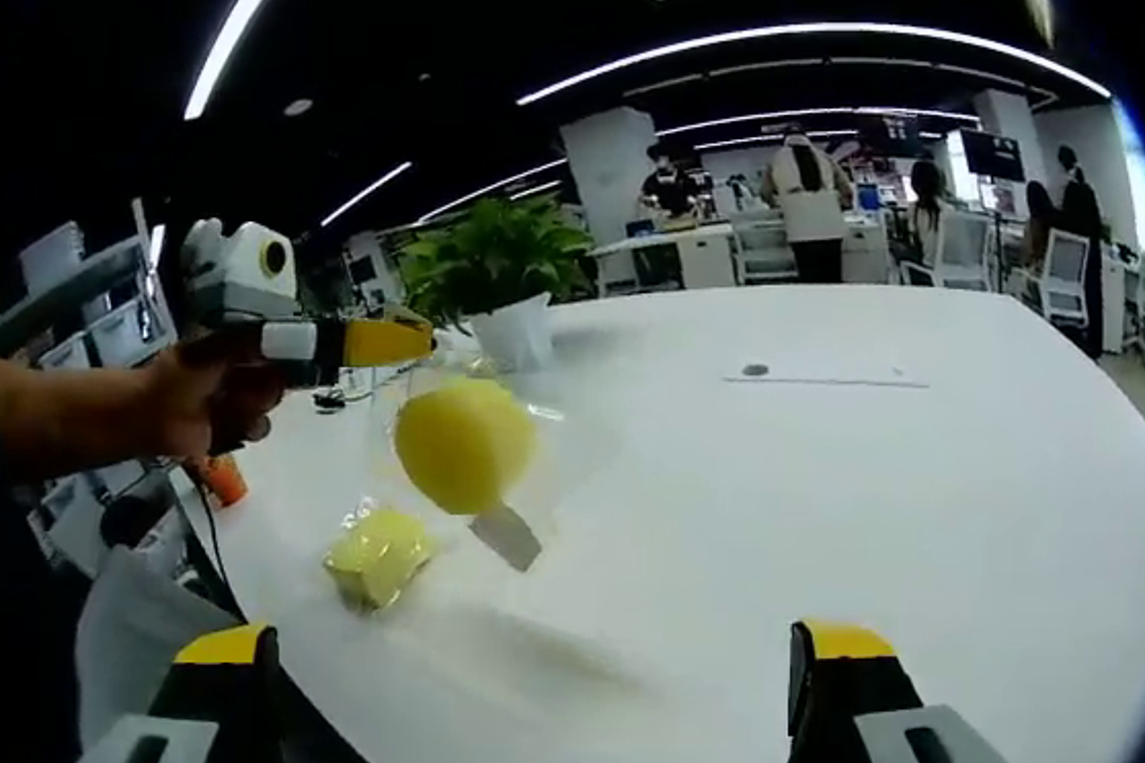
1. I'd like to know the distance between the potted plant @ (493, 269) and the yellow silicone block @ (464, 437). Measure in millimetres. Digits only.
545
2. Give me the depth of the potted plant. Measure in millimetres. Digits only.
680
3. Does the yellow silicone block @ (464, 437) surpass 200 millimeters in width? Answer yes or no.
no
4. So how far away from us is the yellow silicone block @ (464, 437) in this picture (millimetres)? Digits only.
217
